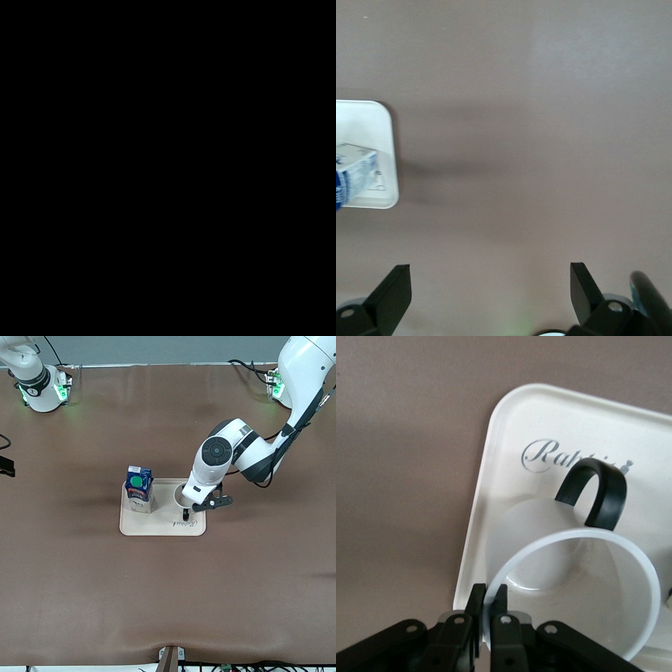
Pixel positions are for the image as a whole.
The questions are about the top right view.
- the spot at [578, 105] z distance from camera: 18.9in.
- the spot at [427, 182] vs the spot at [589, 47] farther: The spot at [427, 182].
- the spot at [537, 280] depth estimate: 23.8in.
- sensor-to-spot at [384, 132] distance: 20.4in.
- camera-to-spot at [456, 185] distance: 21.5in.
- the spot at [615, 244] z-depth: 22.1in.
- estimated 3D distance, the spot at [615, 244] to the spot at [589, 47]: 15.4in.
